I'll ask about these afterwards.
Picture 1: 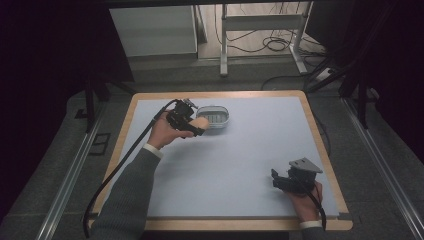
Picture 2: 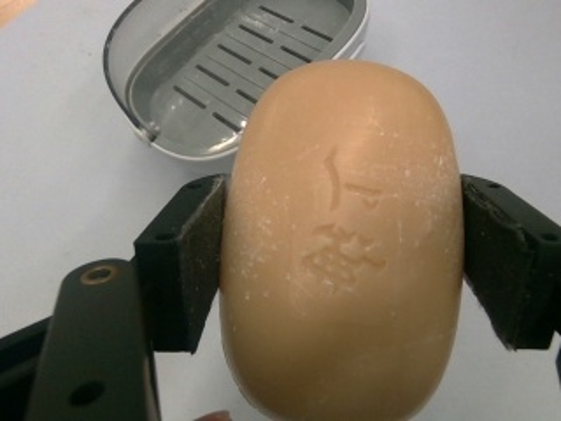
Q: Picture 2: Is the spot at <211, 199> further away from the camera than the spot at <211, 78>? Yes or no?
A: no
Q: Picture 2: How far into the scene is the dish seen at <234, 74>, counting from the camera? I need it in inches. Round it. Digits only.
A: 8
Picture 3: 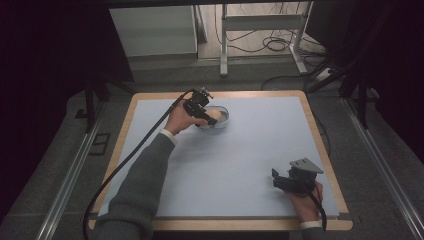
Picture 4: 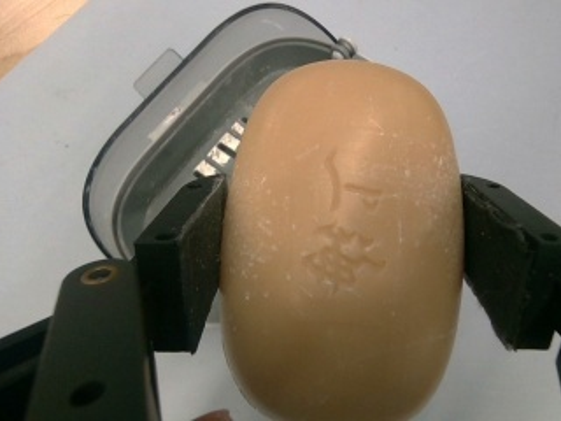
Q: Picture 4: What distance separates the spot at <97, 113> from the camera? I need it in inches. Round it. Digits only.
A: 8
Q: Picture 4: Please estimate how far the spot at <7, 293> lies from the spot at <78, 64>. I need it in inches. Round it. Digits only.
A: 5
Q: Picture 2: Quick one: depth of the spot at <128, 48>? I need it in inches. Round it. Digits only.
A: 7
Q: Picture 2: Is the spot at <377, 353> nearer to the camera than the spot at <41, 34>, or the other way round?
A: spot at <377, 353>
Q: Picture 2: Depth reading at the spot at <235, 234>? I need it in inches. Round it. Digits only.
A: 3
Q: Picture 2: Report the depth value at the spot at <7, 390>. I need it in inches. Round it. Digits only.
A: 3
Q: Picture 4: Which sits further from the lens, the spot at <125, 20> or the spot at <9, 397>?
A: spot at <125, 20>
